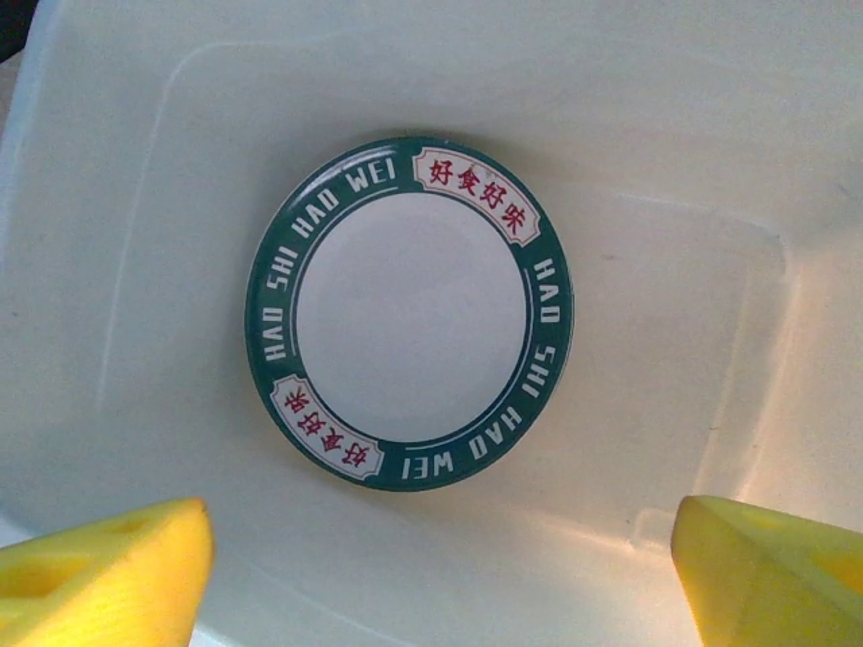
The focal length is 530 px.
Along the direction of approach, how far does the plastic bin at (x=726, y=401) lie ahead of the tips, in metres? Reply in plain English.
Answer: 0.159 m in the pointing direction.
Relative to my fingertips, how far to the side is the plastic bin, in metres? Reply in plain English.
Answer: Just about 0.149 m right.
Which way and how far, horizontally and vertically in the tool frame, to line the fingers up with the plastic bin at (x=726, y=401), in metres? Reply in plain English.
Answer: Move 0.149 m right and 0.081 m down.
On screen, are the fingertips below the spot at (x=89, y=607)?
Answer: No.
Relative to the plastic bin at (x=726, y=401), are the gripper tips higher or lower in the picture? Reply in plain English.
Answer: The gripper tips are lower in the picture.
